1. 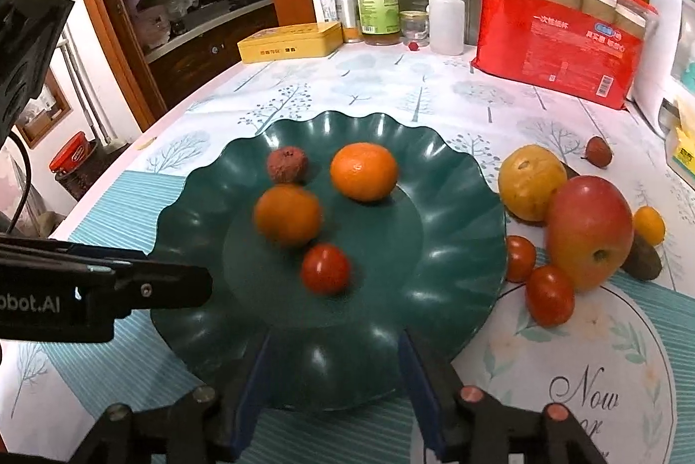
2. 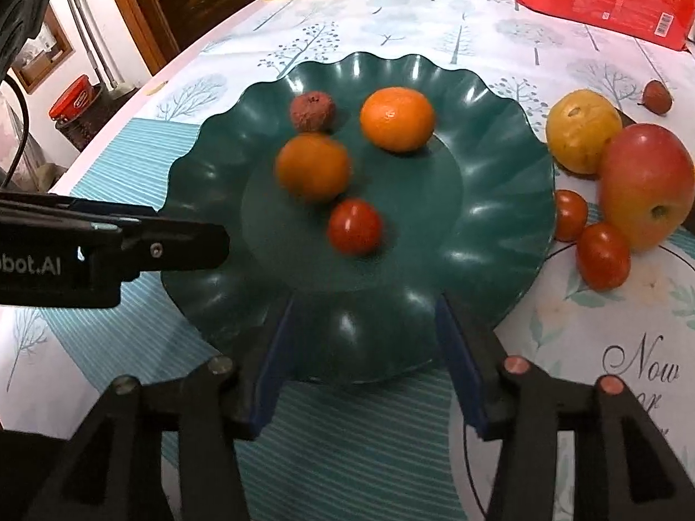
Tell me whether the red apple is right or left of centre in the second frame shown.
Right.
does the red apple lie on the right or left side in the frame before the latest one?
Right.
